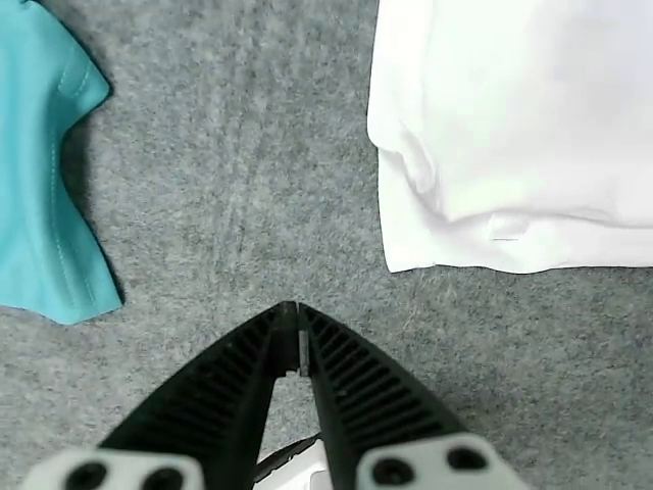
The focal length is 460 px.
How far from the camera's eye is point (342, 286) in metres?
0.20

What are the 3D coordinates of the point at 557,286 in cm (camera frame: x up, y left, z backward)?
(-2.0, -10.7, -20.4)

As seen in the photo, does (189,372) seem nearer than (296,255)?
Yes

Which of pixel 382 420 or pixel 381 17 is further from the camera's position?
pixel 381 17

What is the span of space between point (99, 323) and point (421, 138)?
16.2 cm

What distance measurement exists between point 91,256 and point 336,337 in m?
0.13

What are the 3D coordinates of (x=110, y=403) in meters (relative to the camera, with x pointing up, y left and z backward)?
(-0.081, 0.100, -0.230)

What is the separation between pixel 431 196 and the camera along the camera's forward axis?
0.19 metres

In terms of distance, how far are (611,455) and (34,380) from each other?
295 mm

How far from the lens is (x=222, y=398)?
0.307 ft

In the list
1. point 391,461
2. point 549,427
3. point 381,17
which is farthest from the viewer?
point 549,427

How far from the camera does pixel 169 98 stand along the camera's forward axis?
173 millimetres

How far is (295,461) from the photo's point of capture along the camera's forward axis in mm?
233

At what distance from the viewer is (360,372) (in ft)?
0.33

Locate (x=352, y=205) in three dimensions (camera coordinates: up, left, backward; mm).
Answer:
(14, -16, -189)

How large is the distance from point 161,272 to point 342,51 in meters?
0.12

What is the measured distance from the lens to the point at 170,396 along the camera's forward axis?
0.09 metres

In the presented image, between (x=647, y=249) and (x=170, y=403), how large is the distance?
201mm

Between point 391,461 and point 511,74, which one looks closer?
point 391,461

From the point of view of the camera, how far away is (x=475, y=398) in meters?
0.23

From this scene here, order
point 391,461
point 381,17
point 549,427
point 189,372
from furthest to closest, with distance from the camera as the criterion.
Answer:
point 549,427
point 381,17
point 189,372
point 391,461

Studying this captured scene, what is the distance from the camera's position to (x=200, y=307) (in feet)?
0.68

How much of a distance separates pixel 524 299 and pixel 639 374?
75 mm
